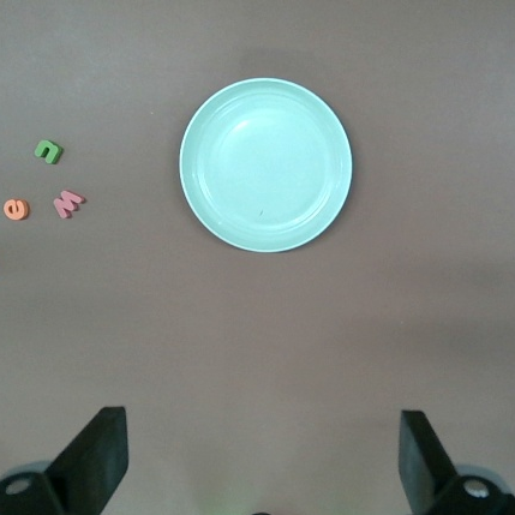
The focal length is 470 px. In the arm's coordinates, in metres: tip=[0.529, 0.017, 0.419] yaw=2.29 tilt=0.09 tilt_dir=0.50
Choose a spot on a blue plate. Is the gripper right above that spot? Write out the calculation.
Blue plate: pixel (264, 148)
Where the gripper would land: (292, 232)
Gap right in the image ≈ -0.031 m
Gap up in the image ≈ 0.101 m
Image right, in the arm's axes = (cos(yaw), sin(yaw)) = (cos(2.29), sin(2.29)) = (-0.659, 0.752)
Image up, in the arm's axes = (-sin(yaw), cos(yaw)) = (-0.752, -0.659)
Move = gap right × image right + gap up × image up = -0.031 × (-0.659, 0.752) + 0.101 × (-0.752, -0.659) = (-0.056, -0.090) m
New position = tip + move = (0.529, 0.017) + (-0.056, -0.090) = (0.473, -0.073) m
Distance to move = √((-0.056)² + (-0.090)²) = 0.106 m
Lined up (within 0.02 m)? 0.106 ≥ 0.02, so no
